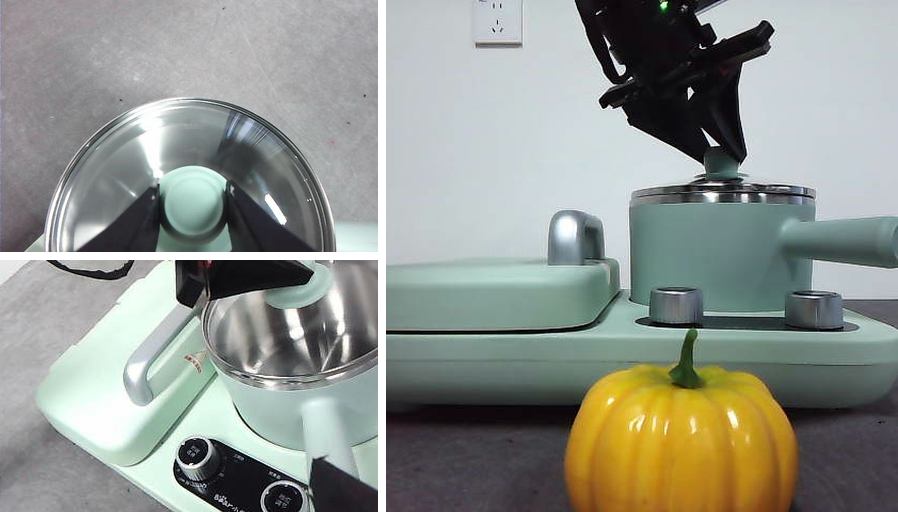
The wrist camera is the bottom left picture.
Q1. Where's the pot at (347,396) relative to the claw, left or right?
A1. Right

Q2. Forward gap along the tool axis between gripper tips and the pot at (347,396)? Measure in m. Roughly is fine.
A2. 0.18 m

